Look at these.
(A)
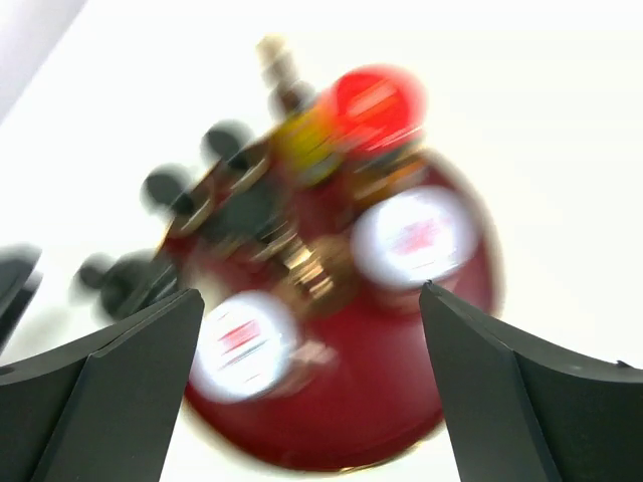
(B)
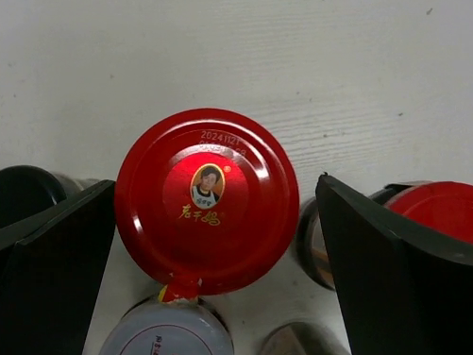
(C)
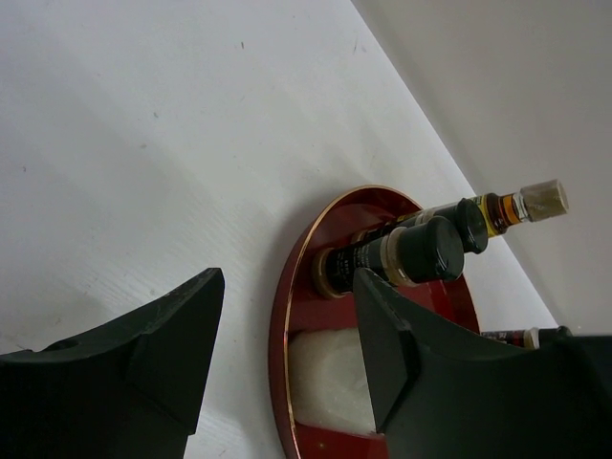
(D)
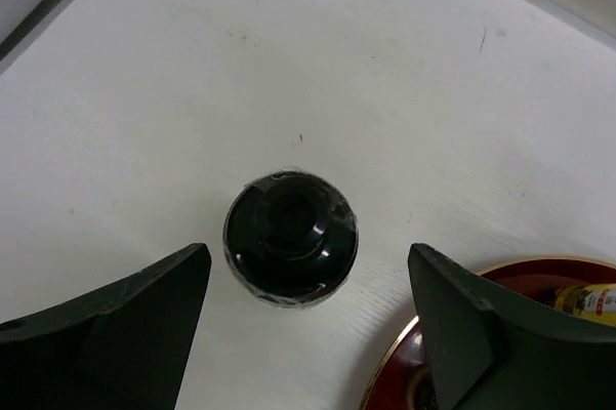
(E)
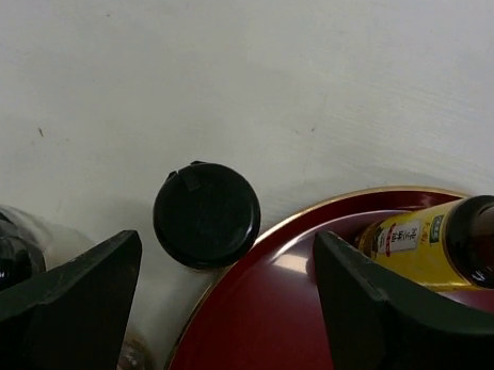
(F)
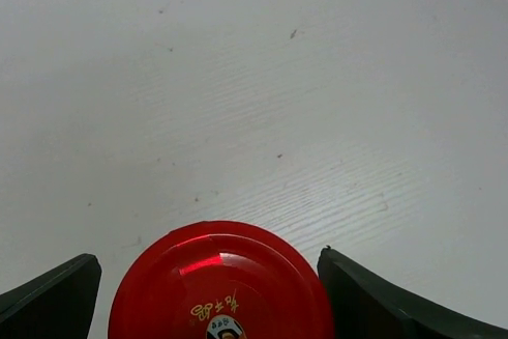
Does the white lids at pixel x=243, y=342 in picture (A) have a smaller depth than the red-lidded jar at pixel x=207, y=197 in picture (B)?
no
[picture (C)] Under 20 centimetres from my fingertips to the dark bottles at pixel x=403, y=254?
yes
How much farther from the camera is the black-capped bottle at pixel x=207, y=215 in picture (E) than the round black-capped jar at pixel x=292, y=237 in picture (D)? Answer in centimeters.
2.4 centimetres
